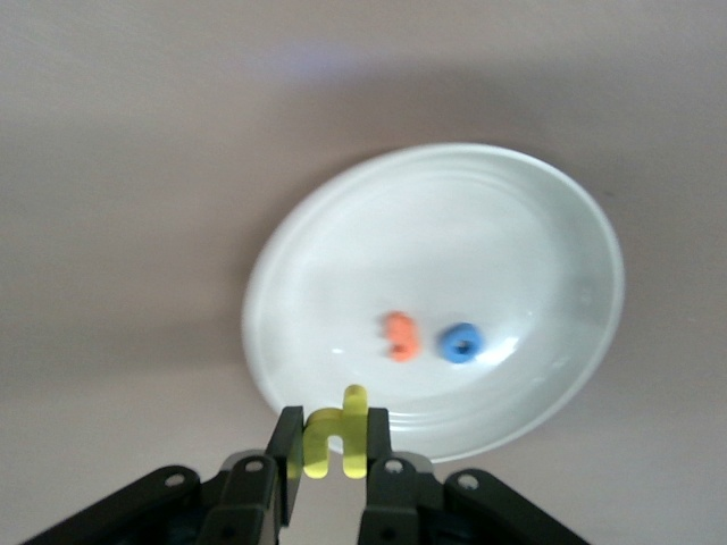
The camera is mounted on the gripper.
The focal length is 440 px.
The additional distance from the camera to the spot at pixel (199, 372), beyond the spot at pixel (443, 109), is 5.3 cm.
